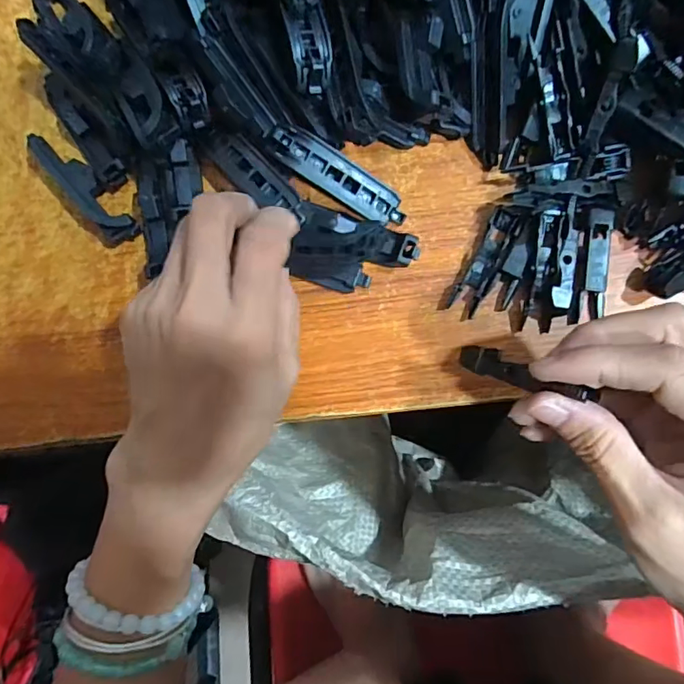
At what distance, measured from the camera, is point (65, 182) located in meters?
0.263

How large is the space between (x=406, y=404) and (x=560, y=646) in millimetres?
265

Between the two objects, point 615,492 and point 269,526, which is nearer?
point 615,492

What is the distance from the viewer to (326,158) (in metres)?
0.245

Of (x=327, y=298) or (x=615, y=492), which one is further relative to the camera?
(x=327, y=298)

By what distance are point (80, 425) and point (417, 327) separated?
18.2 centimetres

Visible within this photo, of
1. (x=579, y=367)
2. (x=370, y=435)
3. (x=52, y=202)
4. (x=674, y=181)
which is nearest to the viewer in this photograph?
(x=579, y=367)

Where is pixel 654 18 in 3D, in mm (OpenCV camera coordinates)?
(133, -137, 219)

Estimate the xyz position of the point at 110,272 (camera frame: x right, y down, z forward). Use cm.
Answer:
(-12.2, -3.7, 27.2)

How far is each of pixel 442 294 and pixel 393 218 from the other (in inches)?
1.76

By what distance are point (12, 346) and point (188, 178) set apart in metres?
0.131

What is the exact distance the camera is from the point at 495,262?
247 mm

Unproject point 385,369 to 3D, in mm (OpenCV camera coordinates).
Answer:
(21, 14, 254)

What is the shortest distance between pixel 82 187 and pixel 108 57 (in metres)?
0.063

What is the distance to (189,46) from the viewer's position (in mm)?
237

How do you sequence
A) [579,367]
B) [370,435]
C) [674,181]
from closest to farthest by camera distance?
1. [579,367]
2. [674,181]
3. [370,435]

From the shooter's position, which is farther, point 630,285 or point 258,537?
point 258,537

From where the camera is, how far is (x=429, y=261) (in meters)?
0.255

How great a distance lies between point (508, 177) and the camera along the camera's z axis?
0.253m

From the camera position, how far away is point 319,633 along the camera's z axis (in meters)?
0.426

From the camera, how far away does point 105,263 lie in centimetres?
27.3

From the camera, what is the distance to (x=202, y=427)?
0.197 m

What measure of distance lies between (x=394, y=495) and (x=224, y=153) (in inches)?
10.61
